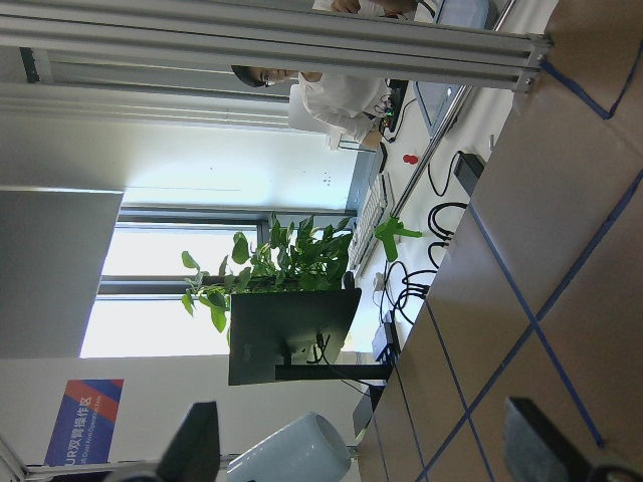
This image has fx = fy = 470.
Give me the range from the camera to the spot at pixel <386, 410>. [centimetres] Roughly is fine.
113
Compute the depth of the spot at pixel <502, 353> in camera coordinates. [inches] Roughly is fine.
26
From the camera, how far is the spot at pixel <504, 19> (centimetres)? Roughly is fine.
74
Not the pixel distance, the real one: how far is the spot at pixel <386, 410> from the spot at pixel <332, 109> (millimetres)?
1083
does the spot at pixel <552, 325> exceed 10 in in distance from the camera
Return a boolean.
true
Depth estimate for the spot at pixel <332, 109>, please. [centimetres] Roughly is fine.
173
